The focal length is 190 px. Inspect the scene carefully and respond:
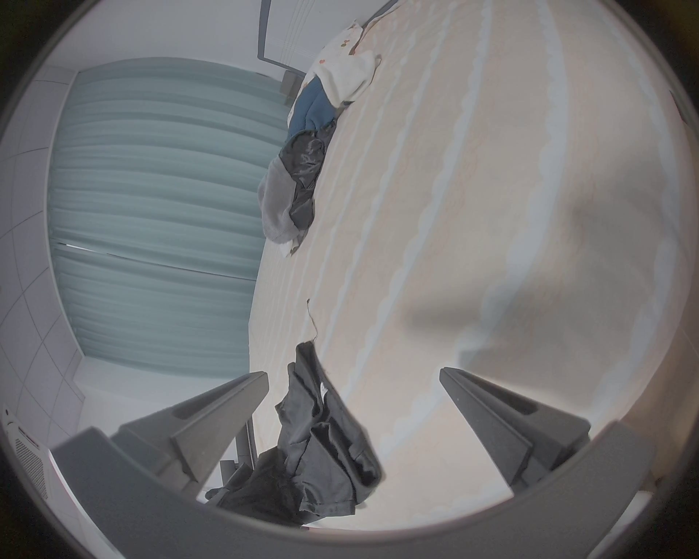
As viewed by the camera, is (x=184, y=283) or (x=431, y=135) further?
(x=184, y=283)

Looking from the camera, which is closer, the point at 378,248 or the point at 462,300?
the point at 462,300

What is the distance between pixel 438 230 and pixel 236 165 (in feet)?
5.347

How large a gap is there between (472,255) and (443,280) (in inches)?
0.98

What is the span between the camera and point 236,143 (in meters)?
1.089

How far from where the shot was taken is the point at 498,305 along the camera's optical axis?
3.33 inches

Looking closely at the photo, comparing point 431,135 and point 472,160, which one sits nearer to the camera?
point 472,160

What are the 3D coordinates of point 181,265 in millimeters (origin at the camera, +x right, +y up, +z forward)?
(-1478, 134, 1314)

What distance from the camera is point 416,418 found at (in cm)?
11.2

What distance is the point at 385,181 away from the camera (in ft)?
0.617

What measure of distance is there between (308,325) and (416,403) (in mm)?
225

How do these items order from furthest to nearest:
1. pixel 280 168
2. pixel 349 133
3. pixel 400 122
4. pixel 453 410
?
pixel 280 168 > pixel 349 133 > pixel 400 122 > pixel 453 410

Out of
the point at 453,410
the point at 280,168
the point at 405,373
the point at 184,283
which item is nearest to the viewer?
the point at 453,410

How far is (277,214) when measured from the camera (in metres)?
0.372

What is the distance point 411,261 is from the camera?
145 millimetres

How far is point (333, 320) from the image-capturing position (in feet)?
0.792

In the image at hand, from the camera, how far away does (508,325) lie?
0.078 meters

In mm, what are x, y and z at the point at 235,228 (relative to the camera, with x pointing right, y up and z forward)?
(-951, 437, 1400)

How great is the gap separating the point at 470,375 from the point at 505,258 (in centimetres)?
6.4

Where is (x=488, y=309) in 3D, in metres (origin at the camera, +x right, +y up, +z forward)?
(0.077, -0.016, 0.089)

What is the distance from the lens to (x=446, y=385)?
0.082m

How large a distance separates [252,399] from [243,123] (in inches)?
67.71

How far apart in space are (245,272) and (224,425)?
181.9 centimetres
